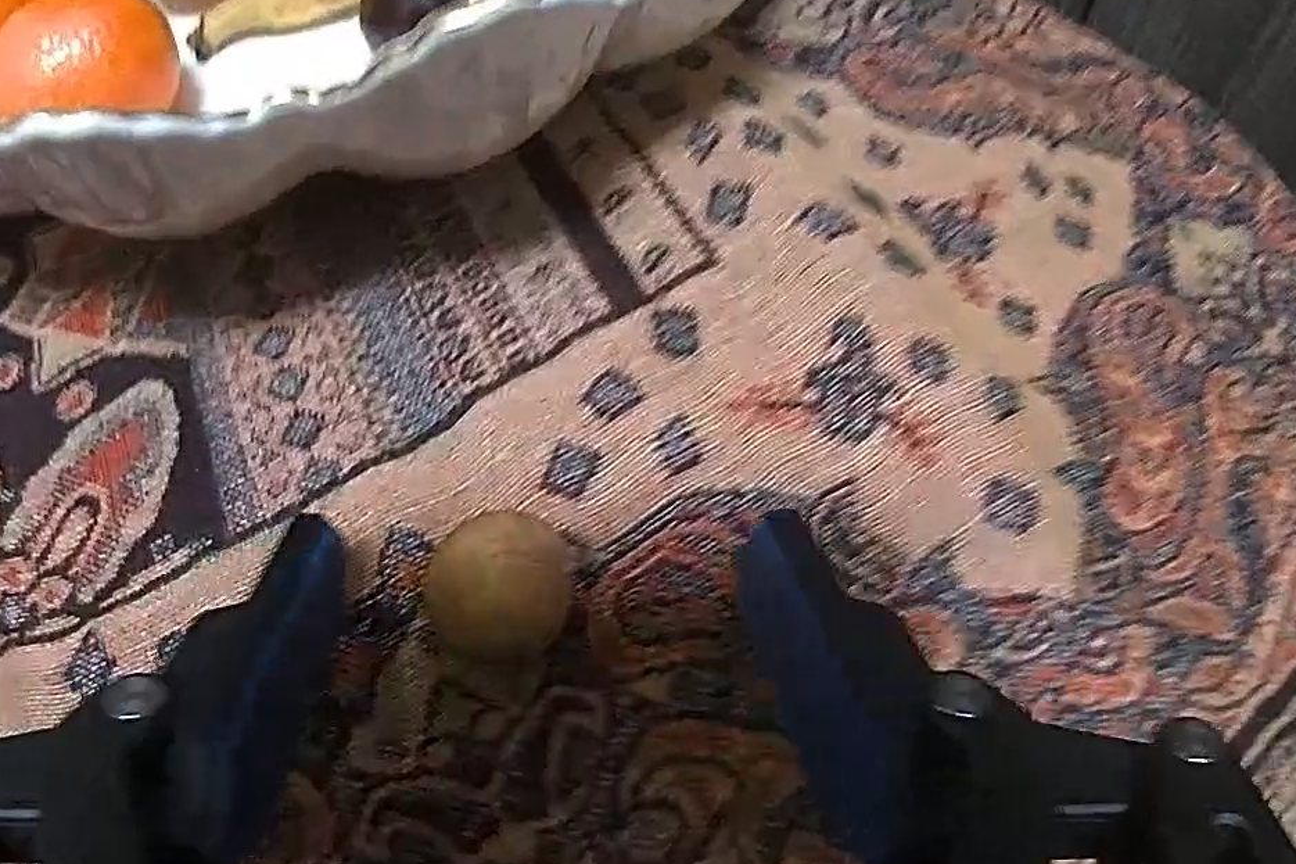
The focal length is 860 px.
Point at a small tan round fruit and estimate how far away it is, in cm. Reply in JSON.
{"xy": [496, 577], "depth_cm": 11.6}
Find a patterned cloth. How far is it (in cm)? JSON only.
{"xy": [904, 265], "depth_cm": 15.7}
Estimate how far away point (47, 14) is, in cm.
15.2
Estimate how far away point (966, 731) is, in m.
0.07
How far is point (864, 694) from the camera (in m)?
0.07
